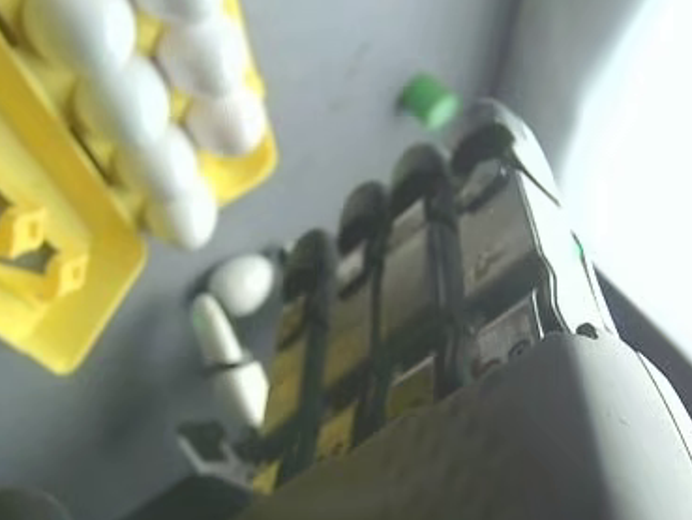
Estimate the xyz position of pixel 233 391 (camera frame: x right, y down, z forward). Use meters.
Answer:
(-0.087, 0.101, 0.465)

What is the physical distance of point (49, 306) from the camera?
33.5 cm

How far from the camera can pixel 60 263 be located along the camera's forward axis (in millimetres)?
313

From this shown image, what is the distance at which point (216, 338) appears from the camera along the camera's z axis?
0.465 m

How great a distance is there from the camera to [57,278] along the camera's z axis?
31.5 centimetres

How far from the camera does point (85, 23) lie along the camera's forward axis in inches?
9.45

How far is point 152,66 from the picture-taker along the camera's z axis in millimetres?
280

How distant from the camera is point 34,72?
254 mm

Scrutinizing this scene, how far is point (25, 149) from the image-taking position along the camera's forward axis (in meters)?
0.278

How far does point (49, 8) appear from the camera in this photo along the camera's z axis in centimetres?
23.5
